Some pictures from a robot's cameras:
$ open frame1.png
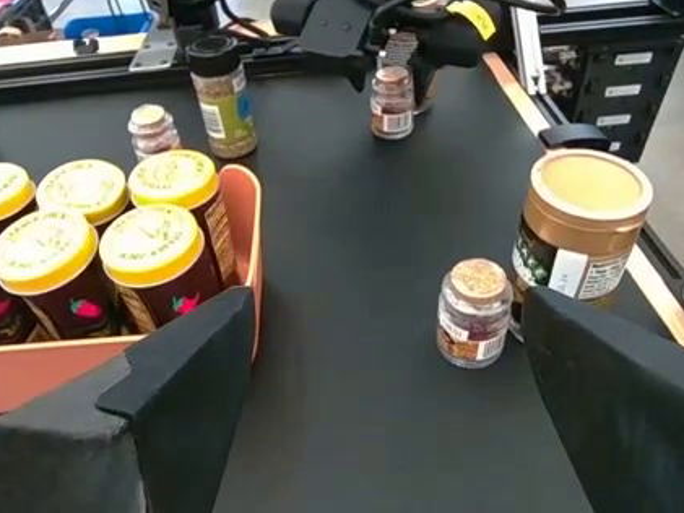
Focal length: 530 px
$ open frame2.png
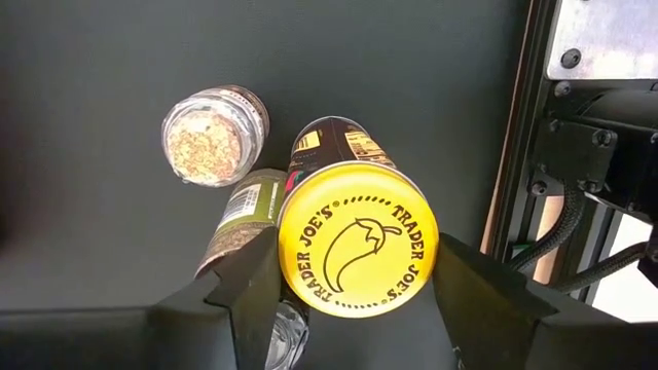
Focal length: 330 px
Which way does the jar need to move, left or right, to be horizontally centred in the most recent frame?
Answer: right
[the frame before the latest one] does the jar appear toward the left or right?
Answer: right
